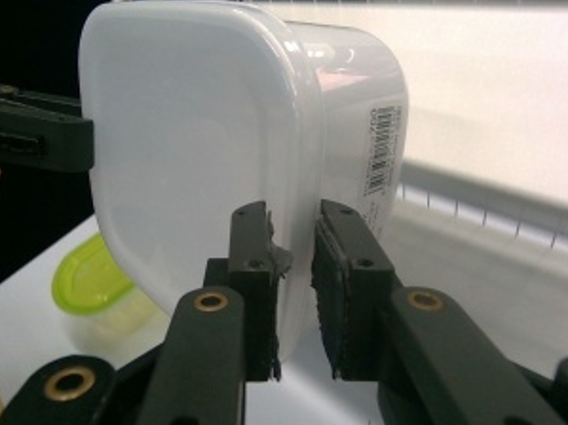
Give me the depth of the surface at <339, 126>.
Roughly 4.8 inches
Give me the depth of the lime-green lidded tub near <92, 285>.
Roughly 14.8 inches
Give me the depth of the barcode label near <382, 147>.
Roughly 5.8 inches
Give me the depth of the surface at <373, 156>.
Roughly 5.7 inches
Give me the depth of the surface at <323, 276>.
Roughly 3.6 inches
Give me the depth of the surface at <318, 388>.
Roughly 12.4 inches
